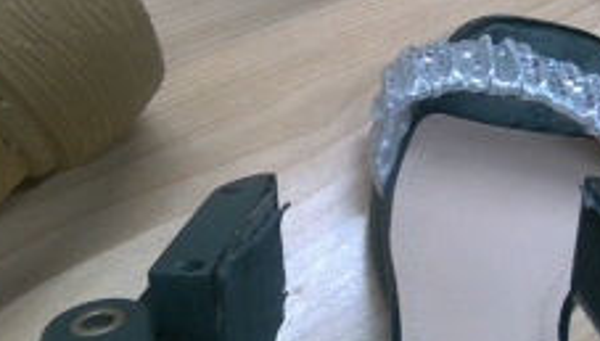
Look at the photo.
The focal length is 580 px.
(1) Check whether the distance from the camera to the spot at pixel (x=54, y=99) exceeds 0.4 m.
Solution: no
(2) How far into the scene is the crystal strap @ (x=514, y=88), counting from the camera? Tell me briefly.
Solution: Looks like 0.161 m.
(3) Pick the nearer of the spot at pixel (x=25, y=3) and the spot at pixel (x=38, y=212). Tell me briefly.
Solution: The spot at pixel (x=25, y=3), by the look of it.
(4) the depth at the spot at pixel (x=323, y=326)? Tell me briefly.
Solution: Around 0.173 m.
(5) Is the spot at pixel (x=572, y=112) less than 0.1 m away from where the picture was taken?
Solution: no
(6) the depth at the spot at pixel (x=556, y=120)? Tell me briefly.
Solution: The spot at pixel (x=556, y=120) sits about 0.190 m away.
(7) need distance the spot at pixel (x=572, y=112) to the crystal strap @ (x=514, y=88)
Tell me briefly.
Solution: About 0.020 m, straight-line.
(8) please estimate depth for the spot at pixel (x=569, y=157)
Tell me briefly.
Solution: Looks like 0.188 m.
